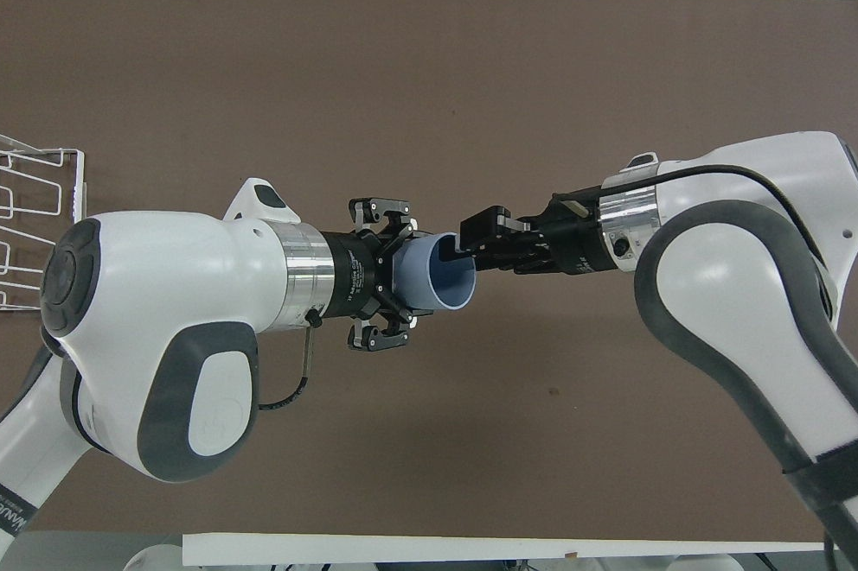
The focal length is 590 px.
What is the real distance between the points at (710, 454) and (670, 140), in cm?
45.6
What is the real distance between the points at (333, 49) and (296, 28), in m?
0.064
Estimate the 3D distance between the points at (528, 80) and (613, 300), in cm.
34.8
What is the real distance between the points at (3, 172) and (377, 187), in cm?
54.3
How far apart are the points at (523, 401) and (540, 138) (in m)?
0.384
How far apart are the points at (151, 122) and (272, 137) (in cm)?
17.6
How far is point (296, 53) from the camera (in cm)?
88.0
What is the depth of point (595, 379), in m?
0.840
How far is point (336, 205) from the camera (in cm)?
85.7
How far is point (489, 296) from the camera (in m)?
0.847
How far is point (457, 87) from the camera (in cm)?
87.7
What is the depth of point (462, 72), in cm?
87.8
